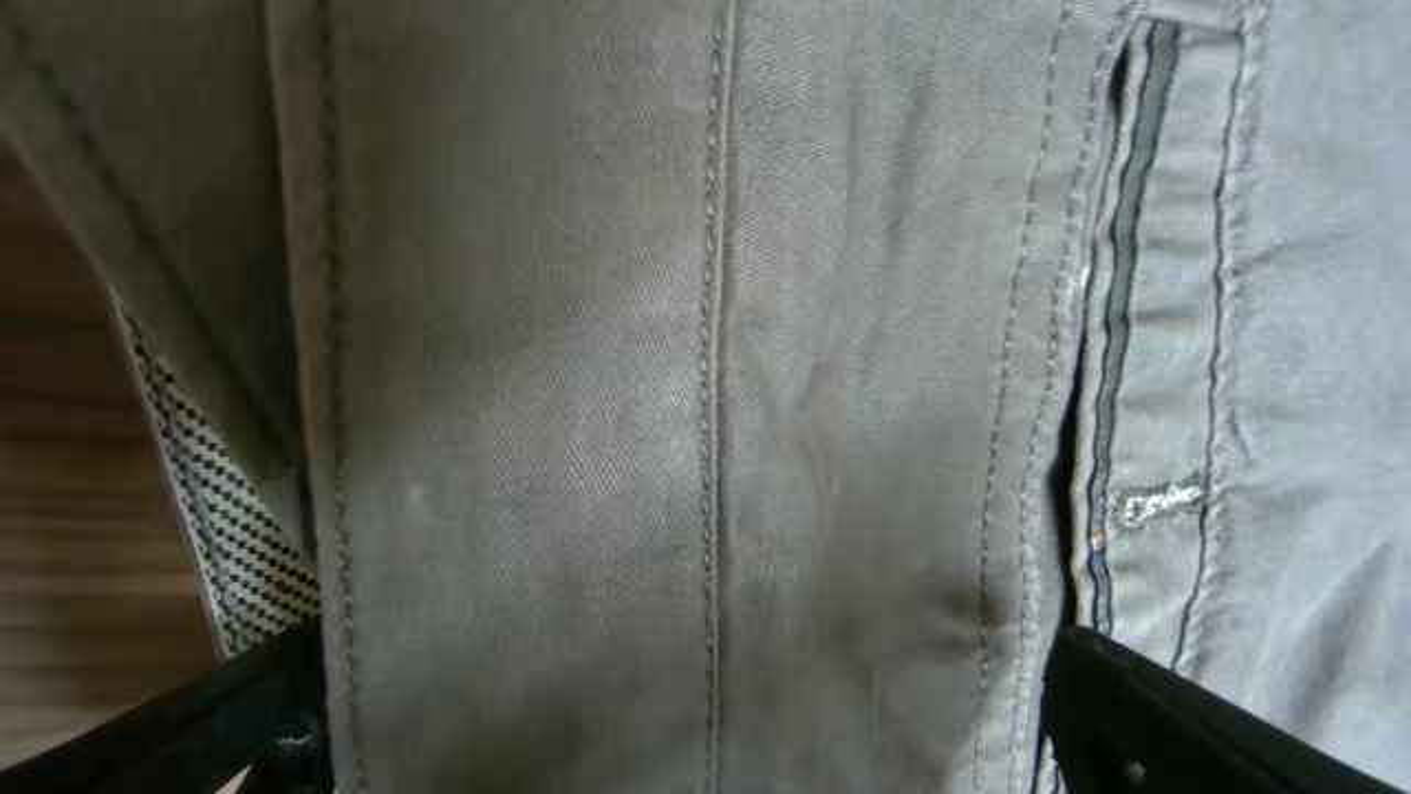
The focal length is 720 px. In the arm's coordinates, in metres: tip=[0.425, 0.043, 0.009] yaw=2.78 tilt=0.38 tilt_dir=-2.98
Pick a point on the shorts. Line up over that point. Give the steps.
Shorts: pixel (706, 329)
Going straight down, the gripper lands at: (691, 635)
Gap right in the image: about 0.003 m
Gap up in the image: about 0.042 m
Image right, in the arm's axes = (cos(yaw), sin(yaw)) = (cos(2.78), sin(2.78)) = (-0.935, 0.354)
Image up, in the arm's axes = (-sin(yaw), cos(yaw)) = (-0.354, -0.935)
Move = gap right * image right + gap up * image up = 0.003 * (-0.935, 0.354) + 0.042 * (-0.354, -0.935) = (-0.018, -0.038) m
Target = tip + move = (0.425, 0.043) + (-0.018, -0.038) = (0.407, 0.005) m
Length of the move = sqrt((-0.018)^2 + (-0.038)^2) = 0.042 m
Lined up already (within 0.02 m)? 0.042 >= 0.02, so no
